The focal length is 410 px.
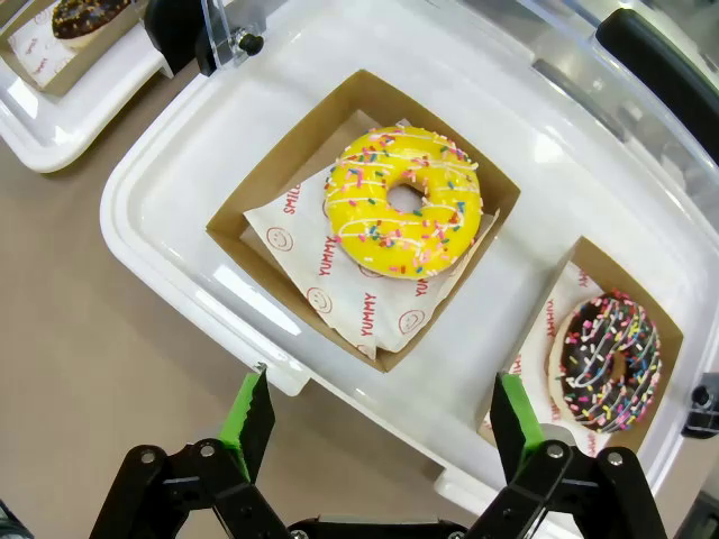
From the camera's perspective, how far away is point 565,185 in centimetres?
27.4

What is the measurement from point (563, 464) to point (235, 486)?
79 millimetres

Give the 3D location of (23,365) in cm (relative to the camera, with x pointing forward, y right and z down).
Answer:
(22.2, -24.8, 6.3)

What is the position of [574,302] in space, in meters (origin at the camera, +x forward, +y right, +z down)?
(0.245, 0.143, 0.015)

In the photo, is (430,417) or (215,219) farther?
(430,417)

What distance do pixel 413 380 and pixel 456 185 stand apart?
0.119m

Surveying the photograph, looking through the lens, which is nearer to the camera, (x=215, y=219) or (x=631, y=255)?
(x=215, y=219)

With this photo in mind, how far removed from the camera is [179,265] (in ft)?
0.771

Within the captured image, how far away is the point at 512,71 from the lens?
281 millimetres

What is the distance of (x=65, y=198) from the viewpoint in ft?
0.791

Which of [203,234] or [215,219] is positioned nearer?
[215,219]

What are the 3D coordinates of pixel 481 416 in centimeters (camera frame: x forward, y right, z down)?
(24.1, 7.7, 8.7)

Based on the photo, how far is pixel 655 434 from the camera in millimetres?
236

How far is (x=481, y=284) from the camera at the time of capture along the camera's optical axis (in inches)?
10.12

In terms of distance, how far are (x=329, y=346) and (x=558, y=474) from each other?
170mm

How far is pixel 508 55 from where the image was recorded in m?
0.278

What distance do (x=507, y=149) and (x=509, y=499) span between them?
254 mm

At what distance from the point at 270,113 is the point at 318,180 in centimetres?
6.1

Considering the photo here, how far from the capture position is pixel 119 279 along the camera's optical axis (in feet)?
0.784

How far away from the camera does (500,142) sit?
274mm

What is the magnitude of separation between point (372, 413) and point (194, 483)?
0.145 metres
